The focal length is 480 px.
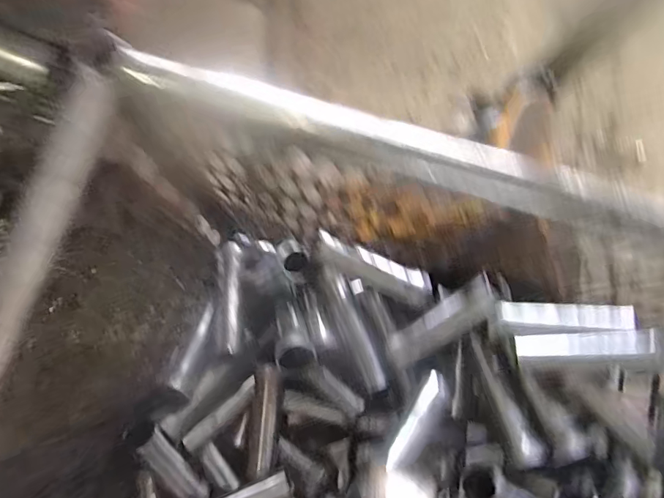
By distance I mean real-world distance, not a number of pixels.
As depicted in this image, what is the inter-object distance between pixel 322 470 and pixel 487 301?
364 mm

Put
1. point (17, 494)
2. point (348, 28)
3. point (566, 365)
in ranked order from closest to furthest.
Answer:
point (17, 494)
point (566, 365)
point (348, 28)

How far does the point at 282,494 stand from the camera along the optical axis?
0.712 metres

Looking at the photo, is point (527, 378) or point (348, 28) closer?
point (527, 378)

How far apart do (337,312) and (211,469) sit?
0.330m

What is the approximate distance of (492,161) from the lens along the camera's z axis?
1.263 feet

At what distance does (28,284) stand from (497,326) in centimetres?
55.5

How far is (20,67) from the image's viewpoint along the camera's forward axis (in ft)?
1.674

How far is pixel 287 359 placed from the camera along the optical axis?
697 mm

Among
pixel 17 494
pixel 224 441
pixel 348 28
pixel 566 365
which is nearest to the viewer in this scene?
pixel 17 494

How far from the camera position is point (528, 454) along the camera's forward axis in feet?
2.037

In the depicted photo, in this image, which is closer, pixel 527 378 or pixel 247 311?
pixel 527 378

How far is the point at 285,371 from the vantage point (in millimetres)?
703

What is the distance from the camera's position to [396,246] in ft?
2.200

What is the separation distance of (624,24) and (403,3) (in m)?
0.545

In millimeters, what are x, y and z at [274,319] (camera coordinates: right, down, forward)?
(-92, 114, 768)

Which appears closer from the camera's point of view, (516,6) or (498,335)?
(498,335)

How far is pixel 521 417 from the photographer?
0.649 meters

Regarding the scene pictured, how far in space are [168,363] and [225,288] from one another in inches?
5.42

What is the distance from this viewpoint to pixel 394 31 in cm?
119.2

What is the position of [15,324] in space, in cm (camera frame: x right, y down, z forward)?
(-24.2, 5.8, 36.3)

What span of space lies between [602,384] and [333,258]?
1.446 feet

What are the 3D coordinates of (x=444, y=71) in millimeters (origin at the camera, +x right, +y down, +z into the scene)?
(266, -422, 1147)
